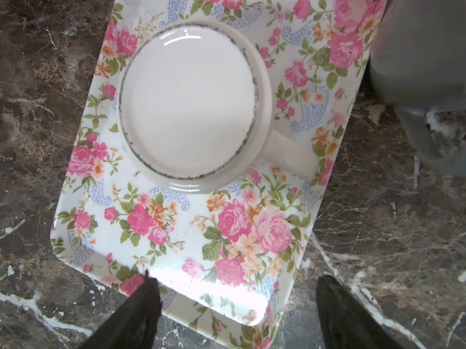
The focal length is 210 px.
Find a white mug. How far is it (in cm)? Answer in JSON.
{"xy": [189, 109], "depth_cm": 10.1}
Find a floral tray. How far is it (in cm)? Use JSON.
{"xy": [232, 235], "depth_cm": 18.1}
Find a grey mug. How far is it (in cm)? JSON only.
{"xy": [430, 76], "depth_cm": 9.9}
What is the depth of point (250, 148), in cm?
9.9
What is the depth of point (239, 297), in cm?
18.0
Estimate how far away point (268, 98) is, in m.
0.100
